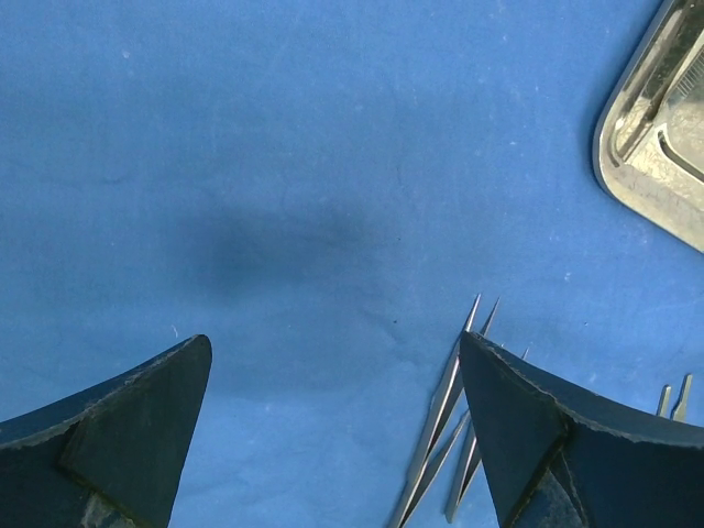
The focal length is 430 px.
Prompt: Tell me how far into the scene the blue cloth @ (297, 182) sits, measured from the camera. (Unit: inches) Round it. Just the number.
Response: 7

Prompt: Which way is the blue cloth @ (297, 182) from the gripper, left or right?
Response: left

